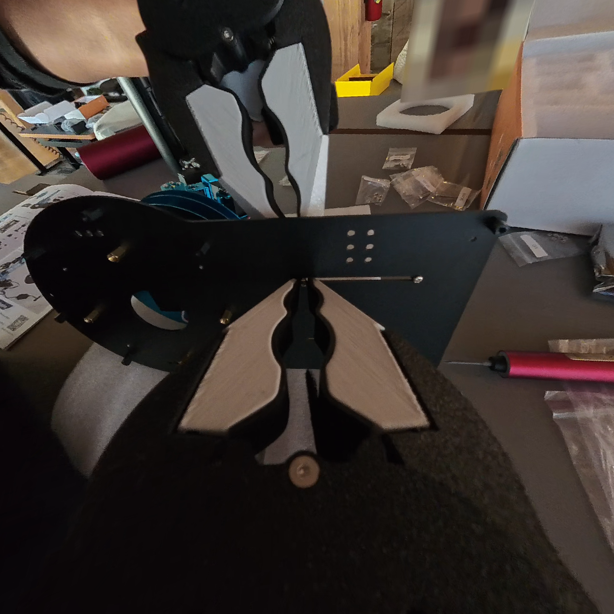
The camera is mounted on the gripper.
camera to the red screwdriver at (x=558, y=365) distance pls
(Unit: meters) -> Close to 0.177 meters.
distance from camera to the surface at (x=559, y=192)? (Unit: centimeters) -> 23.4 centimeters, roughly.
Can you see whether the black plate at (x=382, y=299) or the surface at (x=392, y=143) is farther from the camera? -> The surface at (x=392, y=143) is the farther one.
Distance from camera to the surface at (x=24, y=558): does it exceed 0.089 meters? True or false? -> True.
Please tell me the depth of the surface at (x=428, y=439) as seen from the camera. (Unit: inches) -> Around 2.4 inches.
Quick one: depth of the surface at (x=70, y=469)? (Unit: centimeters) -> Approximately 20.6 centimeters.
